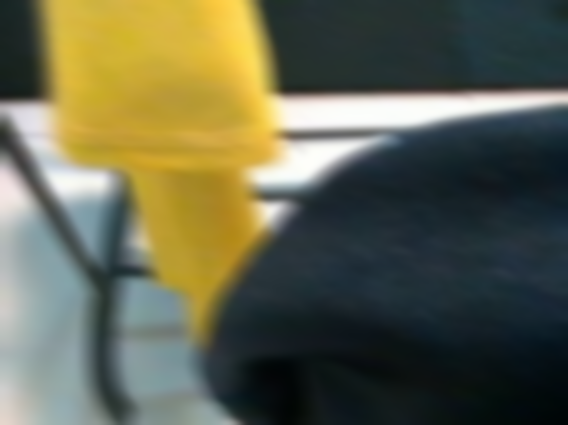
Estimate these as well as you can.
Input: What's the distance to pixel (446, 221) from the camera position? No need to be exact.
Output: The camera is 0.06 m from pixel (446, 221).
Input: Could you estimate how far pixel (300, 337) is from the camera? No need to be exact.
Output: I'd estimate 0.07 m.
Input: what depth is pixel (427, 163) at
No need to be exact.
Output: I'd say 0.06 m.
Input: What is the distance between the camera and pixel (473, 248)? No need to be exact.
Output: I'd estimate 0.06 m.
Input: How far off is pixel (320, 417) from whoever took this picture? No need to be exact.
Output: The depth is 0.07 m.
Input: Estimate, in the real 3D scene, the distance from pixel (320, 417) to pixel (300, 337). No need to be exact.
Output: 0.01 m or so.
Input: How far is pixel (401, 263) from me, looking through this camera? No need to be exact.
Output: Roughly 0.06 m from the viewpoint.
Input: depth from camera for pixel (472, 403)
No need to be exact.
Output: It's roughly 0.06 m from the lens.
